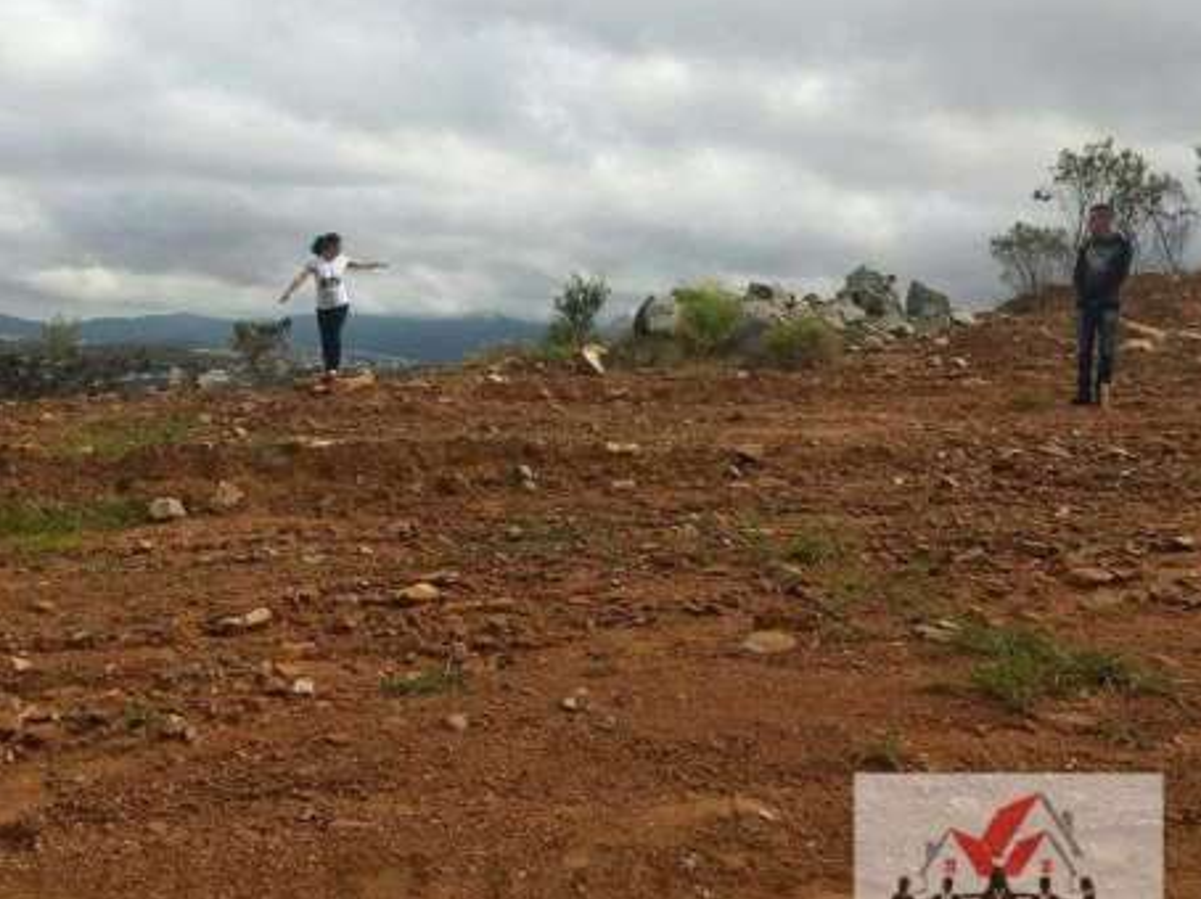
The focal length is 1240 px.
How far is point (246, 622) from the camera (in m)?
5.043
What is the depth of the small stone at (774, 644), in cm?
463.3
